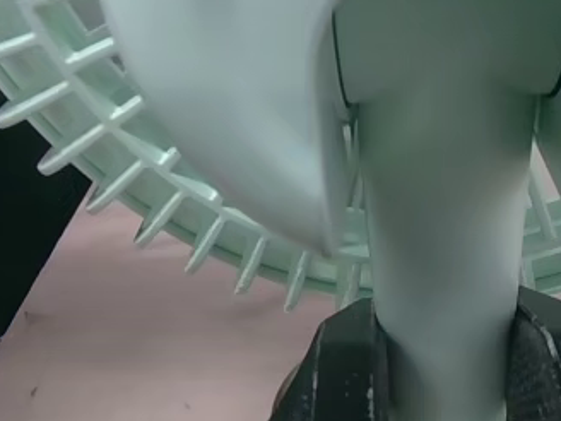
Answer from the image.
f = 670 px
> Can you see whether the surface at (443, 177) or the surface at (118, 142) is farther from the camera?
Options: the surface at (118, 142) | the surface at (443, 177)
the surface at (118, 142)
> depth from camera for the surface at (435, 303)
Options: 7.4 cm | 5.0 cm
7.4 cm
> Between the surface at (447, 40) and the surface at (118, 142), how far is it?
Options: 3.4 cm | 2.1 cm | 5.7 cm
5.7 cm
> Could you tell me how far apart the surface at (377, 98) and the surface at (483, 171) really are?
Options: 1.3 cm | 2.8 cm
1.3 cm
